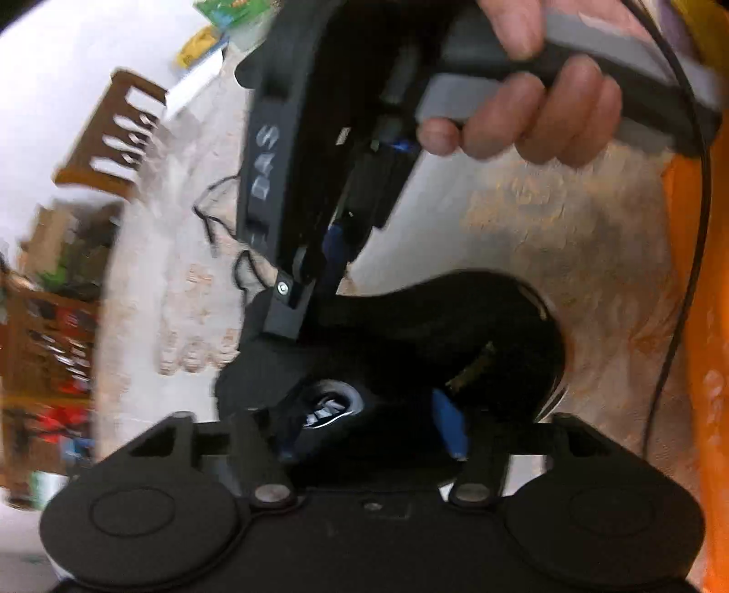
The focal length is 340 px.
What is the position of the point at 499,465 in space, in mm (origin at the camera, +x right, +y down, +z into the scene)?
(29, 36, 69)

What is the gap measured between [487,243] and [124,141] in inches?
33.62

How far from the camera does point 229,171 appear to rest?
0.360 m

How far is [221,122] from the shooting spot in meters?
0.417

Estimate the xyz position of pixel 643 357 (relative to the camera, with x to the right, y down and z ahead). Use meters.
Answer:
(0.157, 0.026, 0.150)

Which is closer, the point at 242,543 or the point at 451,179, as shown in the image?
the point at 242,543

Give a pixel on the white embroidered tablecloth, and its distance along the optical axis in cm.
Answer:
[570,228], 18.9 cm

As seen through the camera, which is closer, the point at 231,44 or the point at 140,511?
the point at 140,511

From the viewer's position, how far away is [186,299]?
0.332 metres

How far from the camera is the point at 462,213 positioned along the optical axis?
0.224 meters

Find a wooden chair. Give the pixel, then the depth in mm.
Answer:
(114, 132), 556 mm

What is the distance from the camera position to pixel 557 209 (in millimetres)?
195

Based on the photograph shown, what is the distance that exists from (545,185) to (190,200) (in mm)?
411

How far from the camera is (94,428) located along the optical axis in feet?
1.280

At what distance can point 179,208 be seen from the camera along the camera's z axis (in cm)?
39.4

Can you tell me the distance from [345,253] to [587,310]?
0.146m

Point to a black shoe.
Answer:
(456, 338)

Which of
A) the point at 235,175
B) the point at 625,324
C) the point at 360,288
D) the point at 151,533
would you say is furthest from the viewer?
the point at 235,175

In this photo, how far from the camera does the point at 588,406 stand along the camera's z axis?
160 mm

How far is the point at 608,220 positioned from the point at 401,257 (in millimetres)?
148
